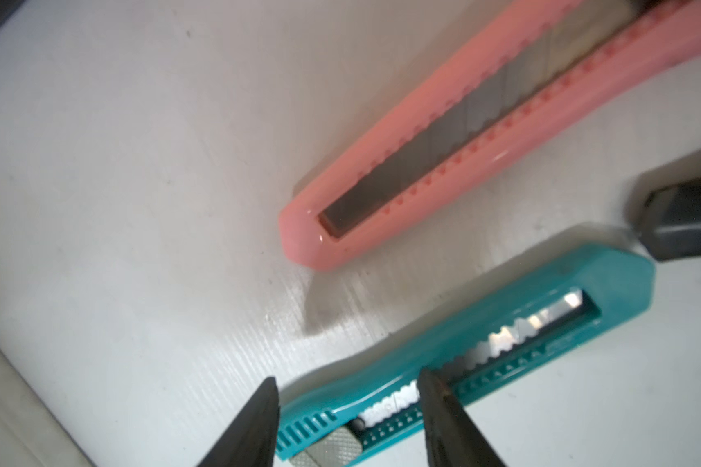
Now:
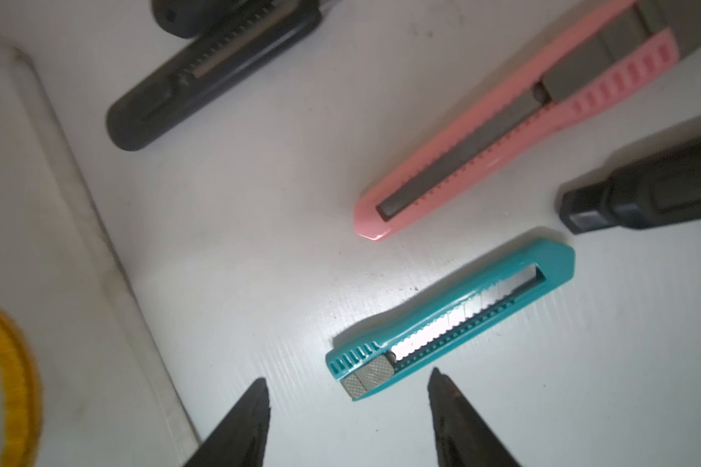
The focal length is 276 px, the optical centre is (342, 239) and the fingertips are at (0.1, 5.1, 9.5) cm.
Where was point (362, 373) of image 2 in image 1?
[317, 452]
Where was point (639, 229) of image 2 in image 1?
out of view
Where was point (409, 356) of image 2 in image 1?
[383, 422]
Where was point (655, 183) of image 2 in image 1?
out of view
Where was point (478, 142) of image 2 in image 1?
[504, 95]
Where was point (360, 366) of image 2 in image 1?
[312, 442]
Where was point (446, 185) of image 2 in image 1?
[441, 177]
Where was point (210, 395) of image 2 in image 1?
[122, 454]
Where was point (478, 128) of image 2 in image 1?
[507, 64]
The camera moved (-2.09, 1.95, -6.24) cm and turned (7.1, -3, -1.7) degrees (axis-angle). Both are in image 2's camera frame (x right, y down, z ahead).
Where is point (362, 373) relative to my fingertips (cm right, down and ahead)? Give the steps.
In image 1: (317, 452)
Lens distortion: small
Without the rotation = (317, 452) rotated by (-7.1, 3, 1.7) degrees = (322, 511)
Disparity in y = 511 - 373 = 138 px
Pixels from centre = 511 - 239 = 272 px
Depth = (focal length * move down - pixels from centre * move ahead) / disparity = (276 * 1.95 - 272 * (-6.24)) / 138 = (538.2 - (-1697.28)) / 138 = 2235.48 / 138 = 16.2 cm
Right of the camera: about 1.2 cm
Down from the camera: about 7.4 cm
From the fingertips = (right, down, depth) - fingertips = (1.2, 7.4, 16.2) - (0.1, 5.1, 9.5) = (1.1, 2.3, 6.7) cm
Between the fingers? no
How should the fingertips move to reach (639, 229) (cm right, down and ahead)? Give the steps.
In image 1: out of view, so can't triangulate
Depth: about 12.1 cm
Right of the camera = (x - centre x) * depth / focal length = (639 - 342) * 12.1 / 276 = 13.0 cm
Down from the camera = (y - centre y) * depth / focal length = (229 - 239) * 12.1 / 276 = -0.4 cm
From the fingertips = (right, down, depth) - fingertips = (13.0, -0.4, 12.1) - (0.1, 5.1, 9.5) = (12.9, -5.5, 2.6) cm
Between the fingers? no
